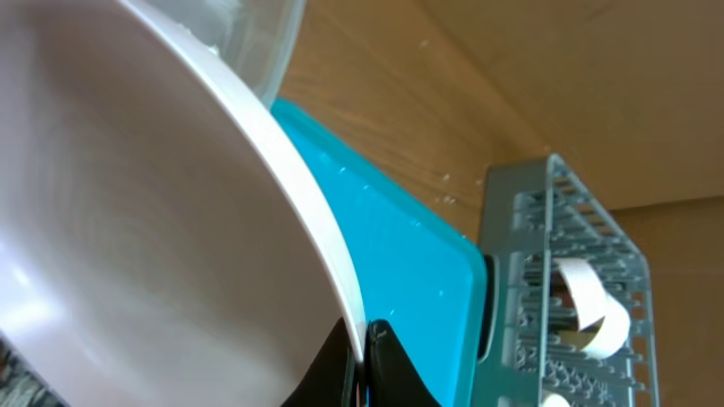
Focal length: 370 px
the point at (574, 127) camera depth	29.7 inches
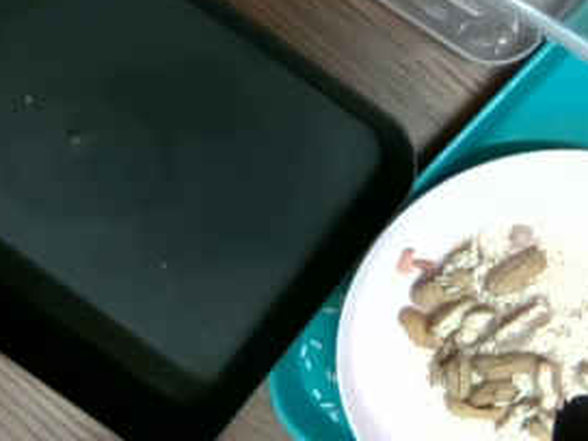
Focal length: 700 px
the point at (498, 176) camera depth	12.3 inches
